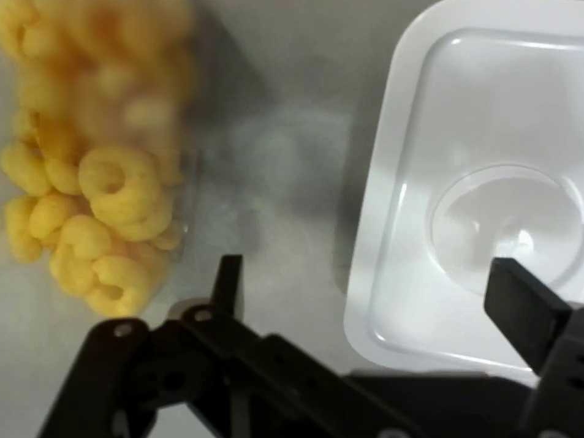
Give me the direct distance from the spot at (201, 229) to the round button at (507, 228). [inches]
5.9 in
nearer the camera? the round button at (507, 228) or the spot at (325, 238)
The round button at (507, 228)
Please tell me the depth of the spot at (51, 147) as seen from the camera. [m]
0.177 m
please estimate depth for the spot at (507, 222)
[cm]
16.7 cm
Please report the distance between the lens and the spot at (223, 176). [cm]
22.7 cm
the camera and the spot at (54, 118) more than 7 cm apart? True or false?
True
